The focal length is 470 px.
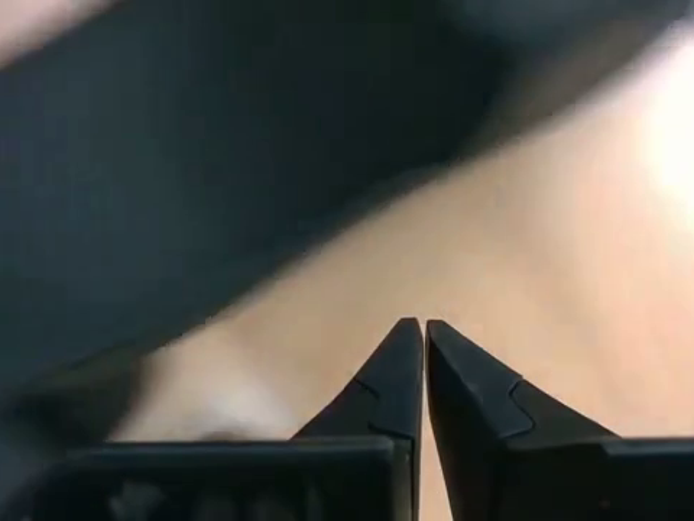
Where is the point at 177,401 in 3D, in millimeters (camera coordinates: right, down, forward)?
(-98, 82, 282)

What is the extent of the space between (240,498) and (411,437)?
0.100ft

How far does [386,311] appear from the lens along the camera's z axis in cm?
29.2

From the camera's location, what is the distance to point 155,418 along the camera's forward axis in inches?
11.04

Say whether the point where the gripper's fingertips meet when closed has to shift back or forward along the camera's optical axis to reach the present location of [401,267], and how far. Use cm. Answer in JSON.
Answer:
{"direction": "forward", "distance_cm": 18.9}

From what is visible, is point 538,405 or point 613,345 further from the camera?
point 613,345

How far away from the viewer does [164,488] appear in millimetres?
36

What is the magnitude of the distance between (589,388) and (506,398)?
26.1cm

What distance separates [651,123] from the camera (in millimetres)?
312

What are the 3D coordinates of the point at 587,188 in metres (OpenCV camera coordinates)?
(0.163, -0.048, 0.305)

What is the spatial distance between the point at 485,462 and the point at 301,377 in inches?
9.12

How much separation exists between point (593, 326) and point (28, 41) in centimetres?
40.3

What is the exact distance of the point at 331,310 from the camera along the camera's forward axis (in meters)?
0.292

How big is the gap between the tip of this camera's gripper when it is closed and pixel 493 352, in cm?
19.9

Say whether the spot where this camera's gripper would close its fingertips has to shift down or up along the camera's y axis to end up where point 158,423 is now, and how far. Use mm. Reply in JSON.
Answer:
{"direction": "down", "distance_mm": 75}

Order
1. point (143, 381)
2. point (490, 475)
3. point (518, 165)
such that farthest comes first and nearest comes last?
point (518, 165) → point (143, 381) → point (490, 475)

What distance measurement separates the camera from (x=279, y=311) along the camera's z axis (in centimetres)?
29.1

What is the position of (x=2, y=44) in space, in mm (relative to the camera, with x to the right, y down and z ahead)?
(-216, -136, 314)

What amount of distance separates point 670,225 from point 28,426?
1.303 feet

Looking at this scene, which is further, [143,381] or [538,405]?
[143,381]

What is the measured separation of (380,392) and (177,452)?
1.50 inches

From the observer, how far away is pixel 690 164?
308 mm

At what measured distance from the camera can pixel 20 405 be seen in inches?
9.86

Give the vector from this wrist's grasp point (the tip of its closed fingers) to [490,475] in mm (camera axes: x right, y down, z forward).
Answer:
(-1, 10, -47)

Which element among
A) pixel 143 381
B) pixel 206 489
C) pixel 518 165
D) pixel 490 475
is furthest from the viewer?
pixel 518 165

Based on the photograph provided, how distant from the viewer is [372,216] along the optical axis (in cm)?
30.0

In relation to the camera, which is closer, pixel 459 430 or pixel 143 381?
pixel 459 430
